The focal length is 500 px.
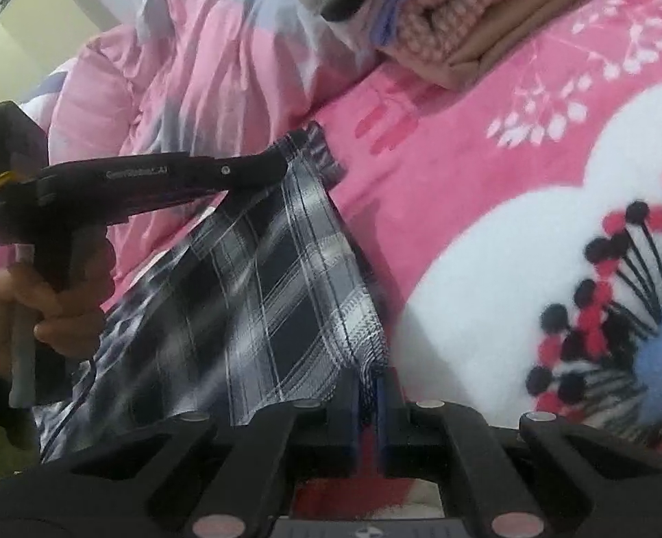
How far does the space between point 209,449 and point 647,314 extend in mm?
146

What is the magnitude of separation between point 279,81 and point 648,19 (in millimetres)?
481

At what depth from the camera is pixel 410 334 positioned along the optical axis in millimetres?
207

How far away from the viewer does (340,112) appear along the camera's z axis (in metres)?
0.593

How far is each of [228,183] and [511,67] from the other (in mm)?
210

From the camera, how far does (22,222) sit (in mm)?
267

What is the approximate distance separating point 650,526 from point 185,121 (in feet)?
2.293

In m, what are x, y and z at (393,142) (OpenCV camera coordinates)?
(0.049, -0.099, 0.394)

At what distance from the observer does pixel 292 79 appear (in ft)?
2.094

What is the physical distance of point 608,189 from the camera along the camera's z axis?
17.8 cm

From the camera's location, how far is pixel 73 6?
1878 mm

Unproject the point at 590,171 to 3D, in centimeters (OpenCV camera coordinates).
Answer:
(10.7, -4.0, 19.1)

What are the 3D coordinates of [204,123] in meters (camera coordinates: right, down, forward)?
(-0.171, -0.193, 0.657)

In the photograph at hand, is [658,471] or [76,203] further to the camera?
[76,203]

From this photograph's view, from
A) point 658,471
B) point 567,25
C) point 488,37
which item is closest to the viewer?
point 658,471

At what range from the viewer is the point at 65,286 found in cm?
28.4

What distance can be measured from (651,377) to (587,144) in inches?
4.30

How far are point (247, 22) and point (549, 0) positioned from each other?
44.2 centimetres

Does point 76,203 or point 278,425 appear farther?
point 76,203

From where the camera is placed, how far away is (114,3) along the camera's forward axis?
219.5 cm

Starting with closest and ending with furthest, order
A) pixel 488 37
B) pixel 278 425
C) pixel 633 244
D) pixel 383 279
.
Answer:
pixel 278 425, pixel 633 244, pixel 383 279, pixel 488 37

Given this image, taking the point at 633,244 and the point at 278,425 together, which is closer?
the point at 278,425

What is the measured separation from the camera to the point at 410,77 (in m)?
0.519
